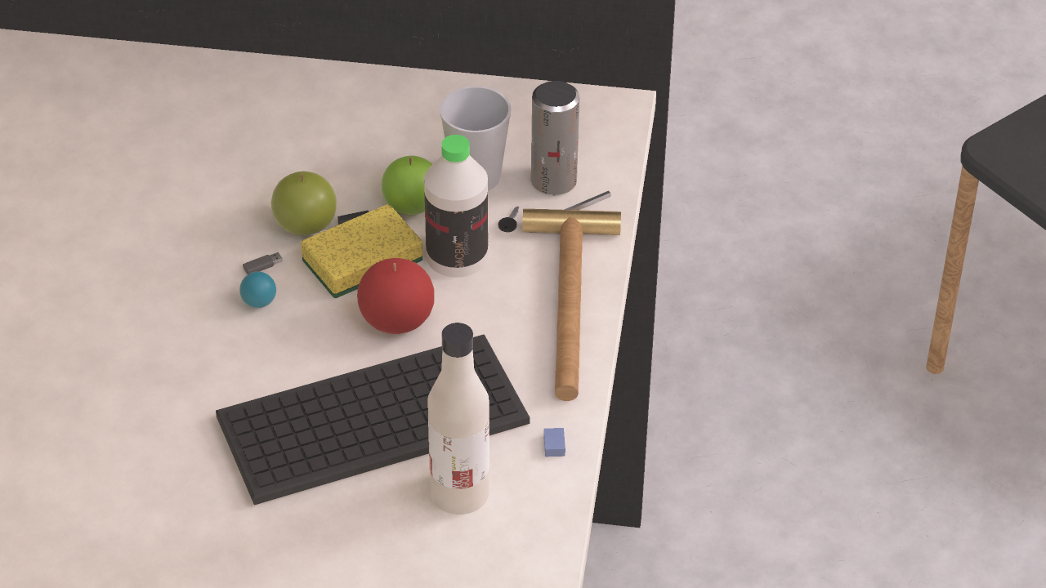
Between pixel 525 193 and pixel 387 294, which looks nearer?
pixel 387 294

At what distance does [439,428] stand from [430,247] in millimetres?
364

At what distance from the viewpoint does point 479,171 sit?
266.8cm

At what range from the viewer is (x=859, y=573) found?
142.70 inches

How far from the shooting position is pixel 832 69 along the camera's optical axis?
444.4 cm

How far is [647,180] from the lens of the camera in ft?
10.47

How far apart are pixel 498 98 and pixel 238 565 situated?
2.163 feet

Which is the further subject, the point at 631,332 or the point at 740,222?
the point at 740,222

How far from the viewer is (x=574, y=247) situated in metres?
2.74

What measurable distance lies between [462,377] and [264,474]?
265mm

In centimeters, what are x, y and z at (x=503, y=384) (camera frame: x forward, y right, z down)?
(259.9, -2.0, 9.5)

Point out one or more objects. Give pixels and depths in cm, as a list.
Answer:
- block (554, 442): 254.9 cm
- bottle (456, 211): 266.5 cm

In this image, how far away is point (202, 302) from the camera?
270.5cm

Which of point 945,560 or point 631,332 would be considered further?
point 945,560

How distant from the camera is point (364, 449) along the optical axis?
2.53 m

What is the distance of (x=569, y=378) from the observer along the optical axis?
2594 mm

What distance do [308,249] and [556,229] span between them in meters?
0.28

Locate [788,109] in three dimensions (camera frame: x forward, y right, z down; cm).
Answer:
(436.5, 46.8, -32.7)
